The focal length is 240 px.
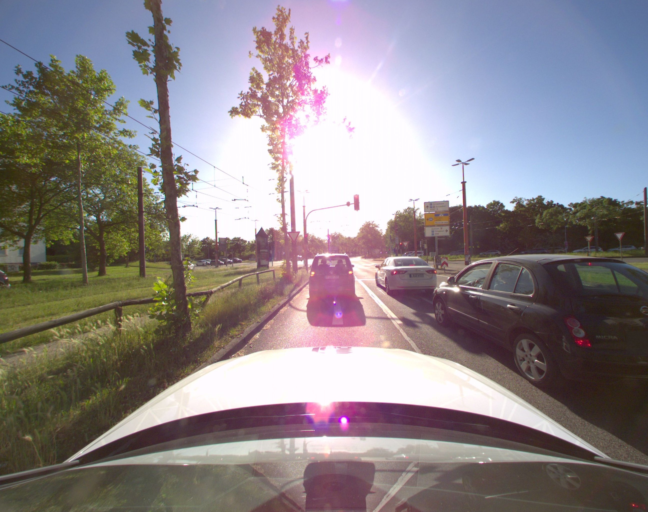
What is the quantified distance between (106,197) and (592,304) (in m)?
33.0

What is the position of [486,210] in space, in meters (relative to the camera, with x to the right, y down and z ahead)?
(40.99, -11.29, 62.83)

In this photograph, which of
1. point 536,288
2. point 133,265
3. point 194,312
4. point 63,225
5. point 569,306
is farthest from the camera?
point 133,265

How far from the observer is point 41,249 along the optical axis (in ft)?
132

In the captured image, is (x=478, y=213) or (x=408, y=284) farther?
(x=478, y=213)

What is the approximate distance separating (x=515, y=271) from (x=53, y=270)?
5145cm

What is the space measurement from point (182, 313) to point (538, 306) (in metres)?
5.07

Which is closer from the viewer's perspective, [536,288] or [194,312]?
[536,288]

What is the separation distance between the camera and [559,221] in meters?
42.9

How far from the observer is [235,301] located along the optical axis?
6407 millimetres

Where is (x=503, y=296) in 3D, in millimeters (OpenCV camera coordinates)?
(2418, 578, 3356)

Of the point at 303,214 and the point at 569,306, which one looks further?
the point at 303,214

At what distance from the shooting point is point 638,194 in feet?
104

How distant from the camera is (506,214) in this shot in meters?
63.1

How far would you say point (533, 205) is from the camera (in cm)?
6043

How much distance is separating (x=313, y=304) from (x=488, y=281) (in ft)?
16.6

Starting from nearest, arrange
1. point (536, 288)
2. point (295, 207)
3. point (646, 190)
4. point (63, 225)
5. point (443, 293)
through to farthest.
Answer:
point (536, 288)
point (443, 293)
point (295, 207)
point (63, 225)
point (646, 190)

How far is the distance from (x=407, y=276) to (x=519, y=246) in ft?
224

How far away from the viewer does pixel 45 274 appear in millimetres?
29293

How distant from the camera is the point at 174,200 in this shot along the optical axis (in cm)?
418

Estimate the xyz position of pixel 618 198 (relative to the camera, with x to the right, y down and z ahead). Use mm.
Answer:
(60301, -11470, 50442)

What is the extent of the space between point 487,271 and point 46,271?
48807 millimetres

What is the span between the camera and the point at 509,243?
6143cm
